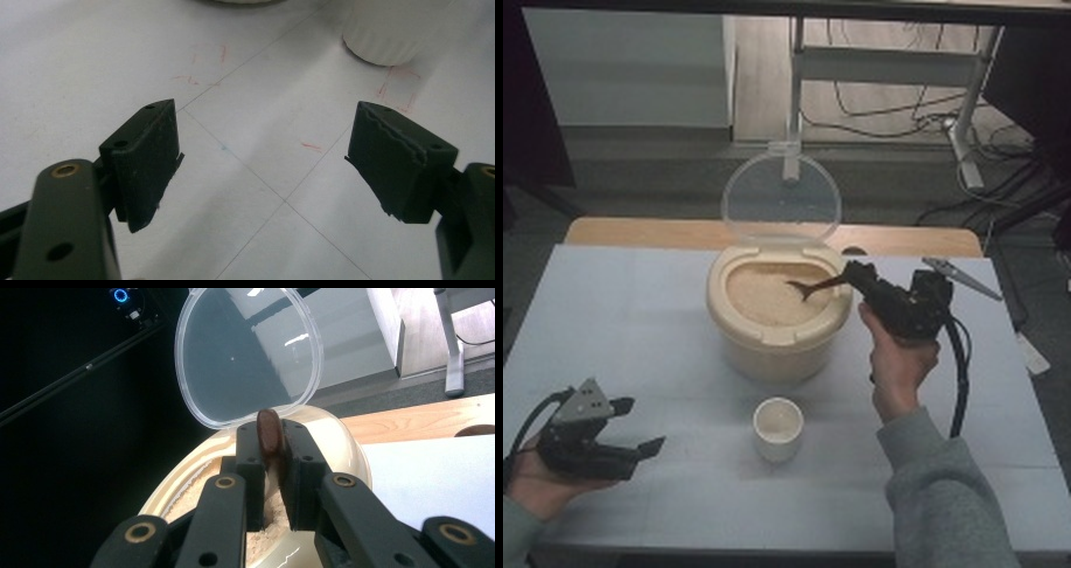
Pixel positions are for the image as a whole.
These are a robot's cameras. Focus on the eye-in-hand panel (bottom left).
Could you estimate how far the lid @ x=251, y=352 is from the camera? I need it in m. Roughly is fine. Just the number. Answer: 0.21
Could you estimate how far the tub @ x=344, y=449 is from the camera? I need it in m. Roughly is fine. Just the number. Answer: 0.16
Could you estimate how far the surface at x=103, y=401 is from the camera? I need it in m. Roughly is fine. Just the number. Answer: 1.10
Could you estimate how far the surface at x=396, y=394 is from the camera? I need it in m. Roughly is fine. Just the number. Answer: 1.55
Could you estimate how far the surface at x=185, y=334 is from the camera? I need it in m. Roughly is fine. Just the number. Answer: 0.25
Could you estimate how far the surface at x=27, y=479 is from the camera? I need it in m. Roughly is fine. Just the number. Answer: 0.89
